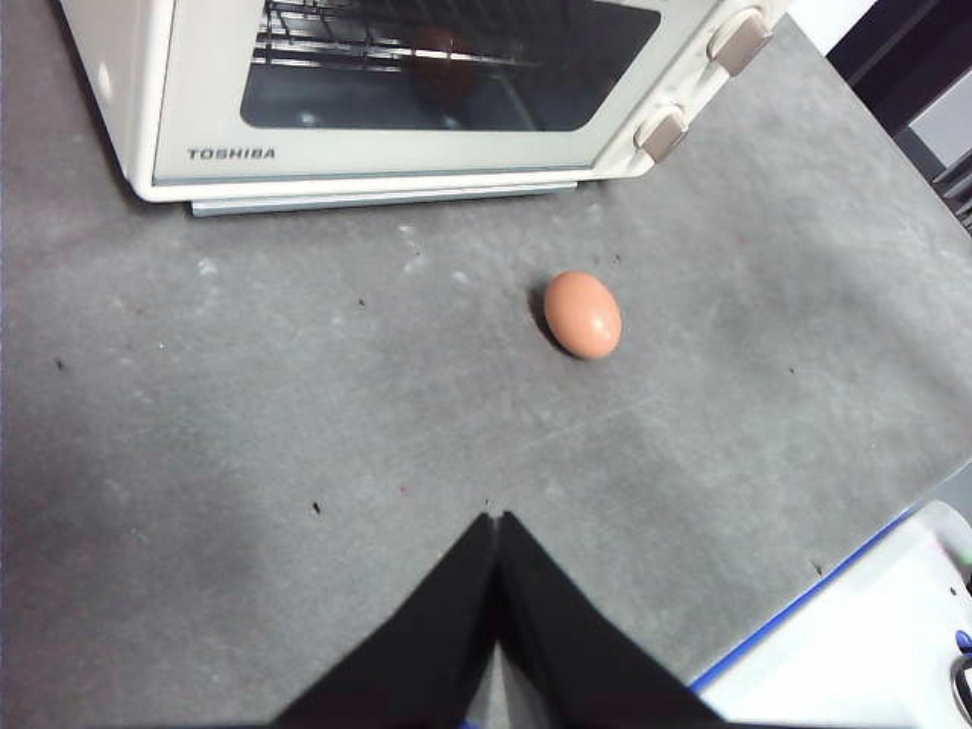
How far is the egg from the end effector fingertips? Tell me briefly.
approx 12 in
